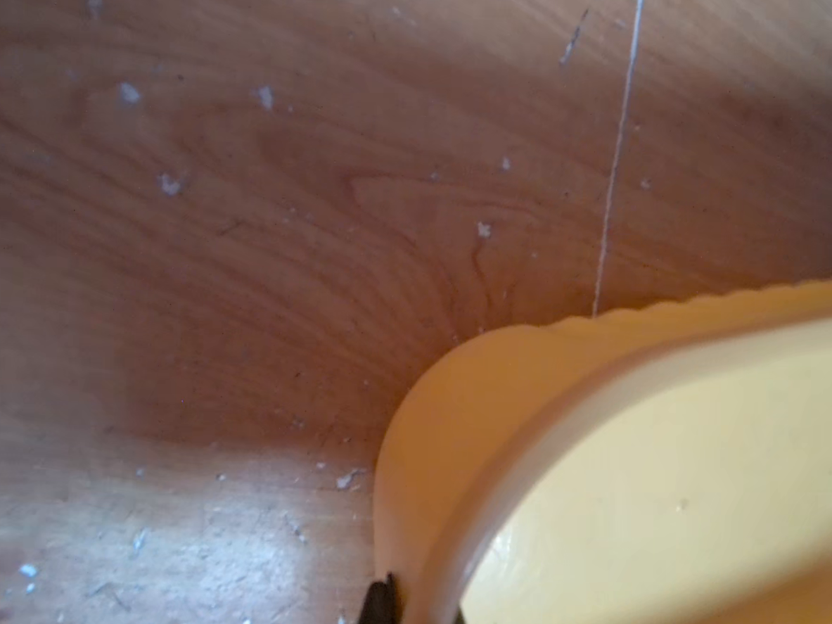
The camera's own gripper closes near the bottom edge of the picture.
Q1. What's the camera depth reading for the yellow tub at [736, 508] in inches? Roughly is fine.
A1. Looks like 7 in.

Q2. Looking at the gripper, is the yellow tub off to its left or its right?
A2. For the yellow tub, it's right.

